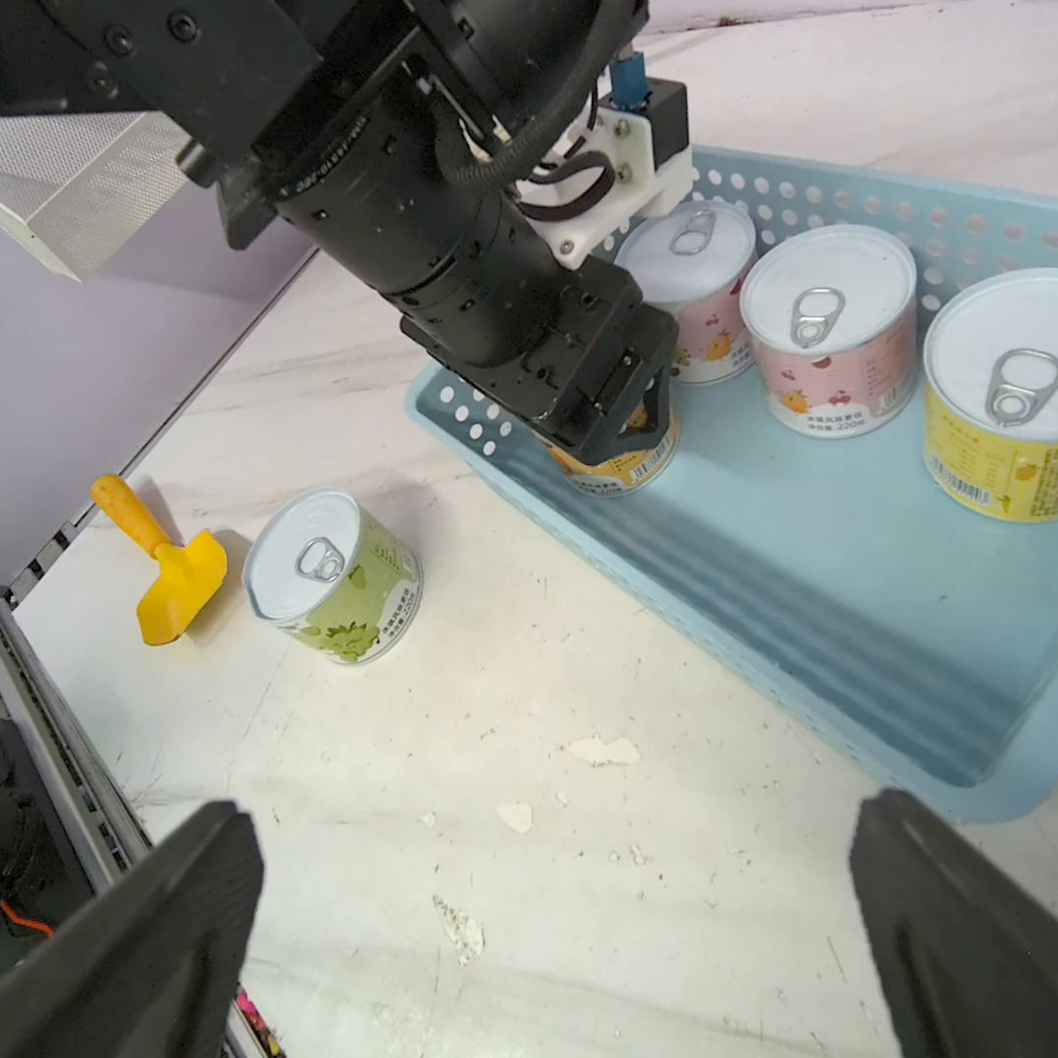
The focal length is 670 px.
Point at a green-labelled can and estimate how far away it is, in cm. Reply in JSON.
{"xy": [333, 578], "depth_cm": 33.7}
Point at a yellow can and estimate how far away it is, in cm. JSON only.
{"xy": [629, 480], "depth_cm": 35.0}
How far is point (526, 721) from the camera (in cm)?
31.9
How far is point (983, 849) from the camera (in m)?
0.229
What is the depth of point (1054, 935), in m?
0.066
